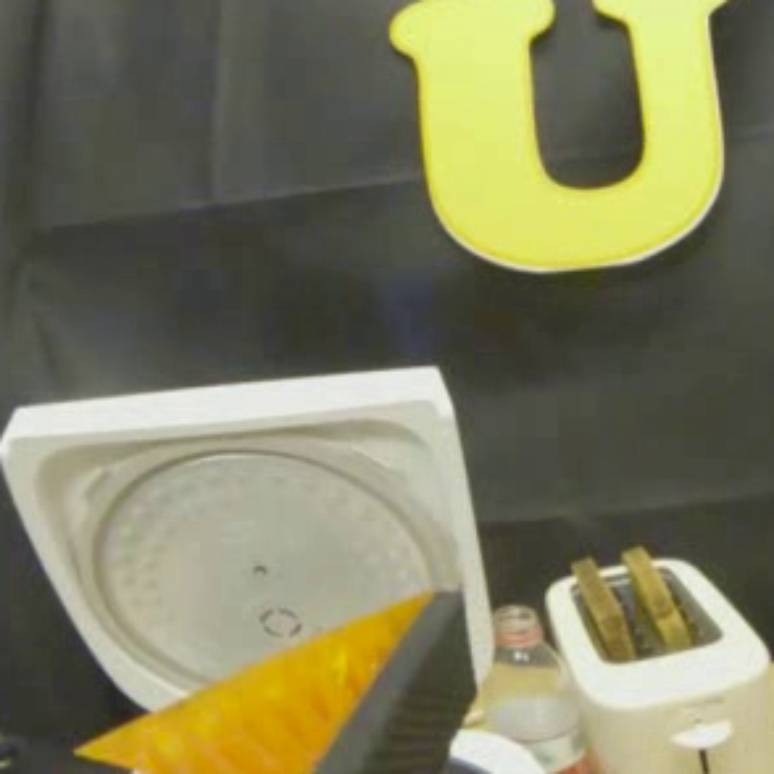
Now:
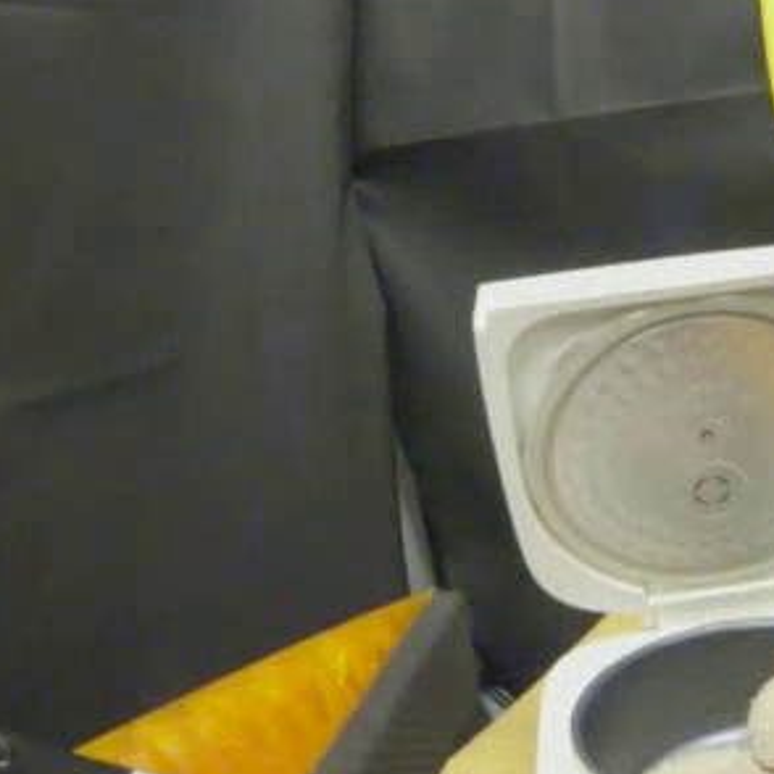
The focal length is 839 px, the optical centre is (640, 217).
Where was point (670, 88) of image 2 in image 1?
[328, 172]
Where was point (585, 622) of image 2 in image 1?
hidden
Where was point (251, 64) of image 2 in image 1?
out of view
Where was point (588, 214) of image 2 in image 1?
[241, 303]
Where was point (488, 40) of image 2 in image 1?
[152, 116]
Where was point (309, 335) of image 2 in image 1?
out of view
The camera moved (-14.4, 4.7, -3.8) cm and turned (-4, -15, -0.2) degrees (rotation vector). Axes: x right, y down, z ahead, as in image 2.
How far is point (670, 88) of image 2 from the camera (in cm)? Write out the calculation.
Same point in image 1: (328, 172)
Lens distortion: too large to triangulate
Estimated depth ~ 95.4 cm
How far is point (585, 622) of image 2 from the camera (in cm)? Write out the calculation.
Same point in image 1: hidden, so can't triangulate
Estimated depth ~ 96.2 cm
